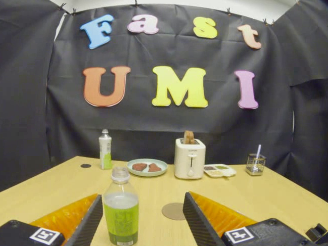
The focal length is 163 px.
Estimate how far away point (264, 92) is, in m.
0.88
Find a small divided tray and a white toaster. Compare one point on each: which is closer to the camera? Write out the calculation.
Small divided tray: at (220, 170), depth ≈ 70.9 cm
White toaster: at (190, 158), depth ≈ 64.4 cm
Comparison: 64.4 < 70.9
Closer: white toaster
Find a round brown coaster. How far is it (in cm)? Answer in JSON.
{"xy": [175, 210], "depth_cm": 40.4}
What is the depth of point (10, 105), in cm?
68.2
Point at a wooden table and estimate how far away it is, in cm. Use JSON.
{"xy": [271, 198], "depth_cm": 38.2}
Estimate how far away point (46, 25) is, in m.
0.80
